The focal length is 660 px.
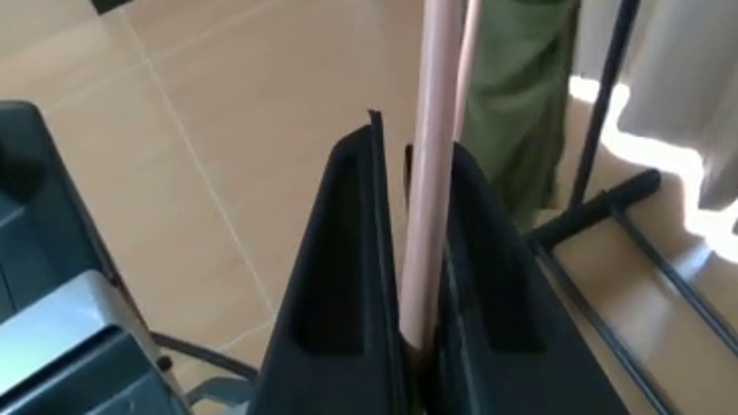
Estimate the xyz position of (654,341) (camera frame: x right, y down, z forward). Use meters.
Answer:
(0.447, 0.209, 1.046)

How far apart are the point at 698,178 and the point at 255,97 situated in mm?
930

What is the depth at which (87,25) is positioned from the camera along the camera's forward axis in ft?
5.806

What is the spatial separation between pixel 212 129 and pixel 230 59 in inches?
8.32

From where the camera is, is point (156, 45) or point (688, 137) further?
point (156, 45)

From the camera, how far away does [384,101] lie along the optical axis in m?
1.426

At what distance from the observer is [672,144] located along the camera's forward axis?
1.100 m

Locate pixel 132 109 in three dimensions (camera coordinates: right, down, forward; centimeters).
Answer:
(-57.4, -23.8, 156.8)

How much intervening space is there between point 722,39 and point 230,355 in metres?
0.934

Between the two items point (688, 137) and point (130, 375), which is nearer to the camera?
point (130, 375)

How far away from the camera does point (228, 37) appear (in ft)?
5.321

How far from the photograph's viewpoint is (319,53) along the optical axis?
1527 millimetres

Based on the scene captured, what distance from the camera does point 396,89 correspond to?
142.8cm

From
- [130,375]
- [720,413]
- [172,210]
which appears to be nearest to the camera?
[130,375]

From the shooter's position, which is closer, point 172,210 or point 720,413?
point 720,413

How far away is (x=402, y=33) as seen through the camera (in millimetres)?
1502

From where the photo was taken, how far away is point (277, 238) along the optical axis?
51.43 inches

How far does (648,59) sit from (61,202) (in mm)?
879

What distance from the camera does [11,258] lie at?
1.545 ft

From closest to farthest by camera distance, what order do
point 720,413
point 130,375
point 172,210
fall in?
point 130,375 → point 720,413 → point 172,210

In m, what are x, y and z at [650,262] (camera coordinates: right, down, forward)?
(0.471, 0.092, 1.114)

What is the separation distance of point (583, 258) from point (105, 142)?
1.096 metres

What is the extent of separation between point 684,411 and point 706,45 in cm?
53.3
